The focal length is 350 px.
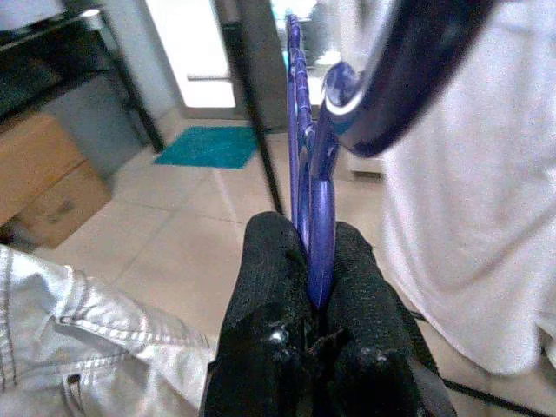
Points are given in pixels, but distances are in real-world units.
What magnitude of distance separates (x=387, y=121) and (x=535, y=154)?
1.127 feet

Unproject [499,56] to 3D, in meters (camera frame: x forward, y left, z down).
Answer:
(0.333, -0.208, -0.141)

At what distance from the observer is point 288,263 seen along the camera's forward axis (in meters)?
0.070

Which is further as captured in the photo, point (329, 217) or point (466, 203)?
point (466, 203)

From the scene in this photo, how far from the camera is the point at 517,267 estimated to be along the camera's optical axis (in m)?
0.433

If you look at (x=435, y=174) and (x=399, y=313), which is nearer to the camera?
(x=399, y=313)

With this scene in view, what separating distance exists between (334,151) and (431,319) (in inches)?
30.16

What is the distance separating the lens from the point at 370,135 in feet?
0.220

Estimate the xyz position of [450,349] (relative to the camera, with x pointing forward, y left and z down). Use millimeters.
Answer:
(768, -373, 316)

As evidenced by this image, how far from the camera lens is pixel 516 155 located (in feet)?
1.155

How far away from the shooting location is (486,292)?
50.6cm

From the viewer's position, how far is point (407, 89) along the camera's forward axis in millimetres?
62

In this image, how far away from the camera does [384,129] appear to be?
6.6cm

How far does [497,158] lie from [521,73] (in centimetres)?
9.4

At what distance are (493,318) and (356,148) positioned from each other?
1.879 ft

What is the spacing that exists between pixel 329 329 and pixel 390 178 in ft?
1.911

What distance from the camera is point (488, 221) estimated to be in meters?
0.435

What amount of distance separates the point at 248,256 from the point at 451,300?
0.645m

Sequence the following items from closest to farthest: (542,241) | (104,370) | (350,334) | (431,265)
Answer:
(350,334) < (104,370) < (542,241) < (431,265)

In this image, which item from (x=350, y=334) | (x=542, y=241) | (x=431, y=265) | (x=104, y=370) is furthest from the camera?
(x=431, y=265)

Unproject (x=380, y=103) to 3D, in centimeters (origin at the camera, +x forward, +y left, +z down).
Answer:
(6.4, -1.9, -1.8)

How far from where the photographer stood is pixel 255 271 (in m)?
0.068

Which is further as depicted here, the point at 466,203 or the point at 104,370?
the point at 466,203
